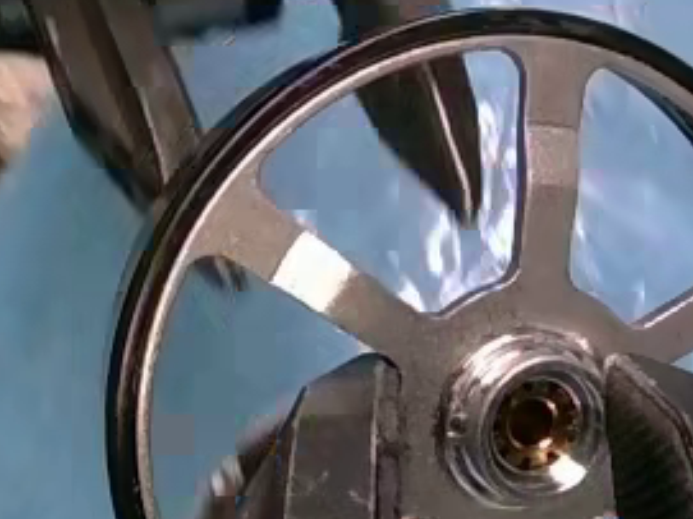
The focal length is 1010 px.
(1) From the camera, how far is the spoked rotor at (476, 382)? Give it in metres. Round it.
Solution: Estimated at 0.10 m.
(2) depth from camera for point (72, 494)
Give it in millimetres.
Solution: Around 211 mm.
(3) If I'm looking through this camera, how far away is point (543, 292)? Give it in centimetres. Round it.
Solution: Its depth is about 11 cm.
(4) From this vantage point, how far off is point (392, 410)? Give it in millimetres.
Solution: Maybe 85 mm.
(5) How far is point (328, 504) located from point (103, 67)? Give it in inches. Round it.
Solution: Close to 4 in.
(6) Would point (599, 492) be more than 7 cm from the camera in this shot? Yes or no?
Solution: yes
